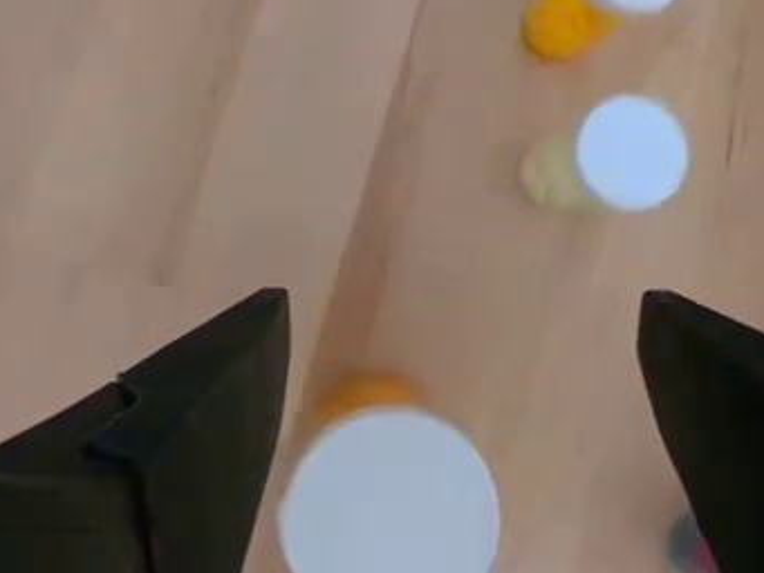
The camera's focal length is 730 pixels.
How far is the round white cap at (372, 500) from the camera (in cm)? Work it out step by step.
Real span: about 4.5 cm
Edge pixels: (283, 500), (496, 500)
Span in the image = 496 - 283 = 213 px
Depth = focal length * real span / span in the image = 730 * 4.5 / 213 = 15.4 cm
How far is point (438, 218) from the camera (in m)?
0.218
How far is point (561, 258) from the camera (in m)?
0.221
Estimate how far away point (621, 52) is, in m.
0.226
